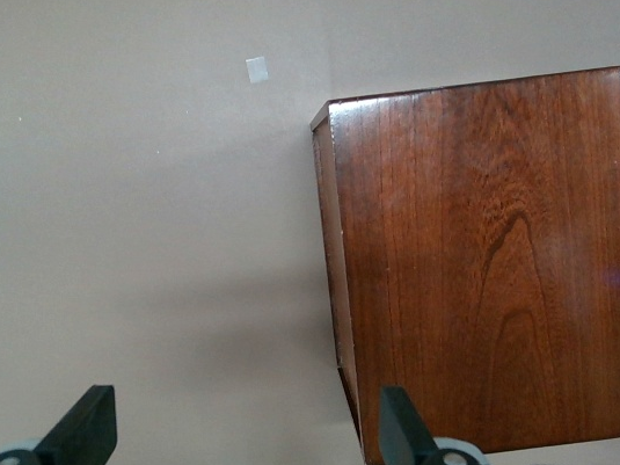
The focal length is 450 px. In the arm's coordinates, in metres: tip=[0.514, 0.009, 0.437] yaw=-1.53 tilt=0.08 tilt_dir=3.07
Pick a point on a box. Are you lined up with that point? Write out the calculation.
Box: at (481, 264)
Spot straight below the gripper: (271, 224)
Gap right in the picture ≈ 0.191 m
Gap up in the picture ≈ -0.009 m
Picture right, in the arm's axes = (cos(yaw), sin(yaw)) = (cos(-1.53), sin(-1.53)) = (0.041, -0.999)
Picture up, in the arm's axes = (-sin(yaw), cos(yaw)) = (0.999, 0.041)
Move = gap right × picture right + gap up × picture up = 0.191 × (0.041, -0.999) + (-0.009) × (0.999, 0.041) = (-0.001, -0.191) m
Goal = tip + move = (0.514, 0.009) + (-0.001, -0.191) = (0.513, -0.182) m
Distance to move = √((-0.001)² + (-0.191)²) = 0.191 m
Lined up (within 0.02 m)? 0.191 ≥ 0.02, so no
